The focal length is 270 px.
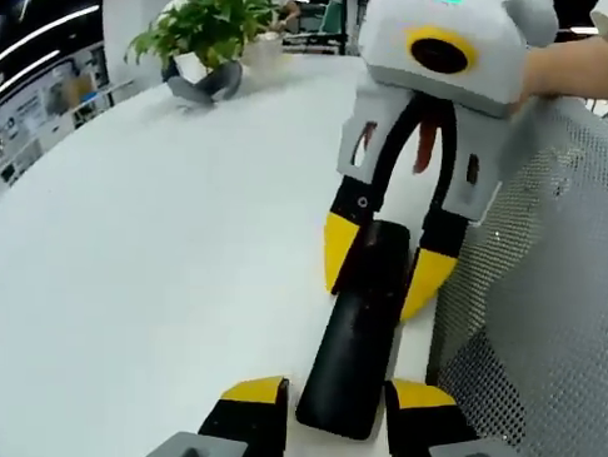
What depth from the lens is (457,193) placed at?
125 millimetres

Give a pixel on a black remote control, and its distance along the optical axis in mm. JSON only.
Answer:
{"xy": [359, 319], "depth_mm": 142}

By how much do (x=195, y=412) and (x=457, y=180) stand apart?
19.5 cm

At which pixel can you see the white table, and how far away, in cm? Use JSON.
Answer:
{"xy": [152, 263], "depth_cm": 19.6}

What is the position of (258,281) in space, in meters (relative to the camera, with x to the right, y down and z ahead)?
(-0.032, 0.036, 0.181)

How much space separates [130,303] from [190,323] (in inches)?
2.40

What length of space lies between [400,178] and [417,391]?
0.754 feet

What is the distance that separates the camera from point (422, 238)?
0.138m

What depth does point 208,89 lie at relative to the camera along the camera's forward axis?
538mm

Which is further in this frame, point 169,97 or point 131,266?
point 169,97

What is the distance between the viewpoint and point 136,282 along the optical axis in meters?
0.181

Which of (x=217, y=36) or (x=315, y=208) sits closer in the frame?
(x=315, y=208)

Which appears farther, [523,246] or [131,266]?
[131,266]

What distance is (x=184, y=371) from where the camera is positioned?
0.133 metres

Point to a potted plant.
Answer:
(209, 30)

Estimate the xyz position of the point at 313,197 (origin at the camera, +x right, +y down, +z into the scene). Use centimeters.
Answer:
(0.9, -2.9, 24.8)

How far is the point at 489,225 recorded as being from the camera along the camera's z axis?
0.591ft

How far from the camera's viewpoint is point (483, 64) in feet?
0.242

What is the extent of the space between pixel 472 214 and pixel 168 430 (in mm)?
214

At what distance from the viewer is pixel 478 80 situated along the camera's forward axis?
0.082 metres
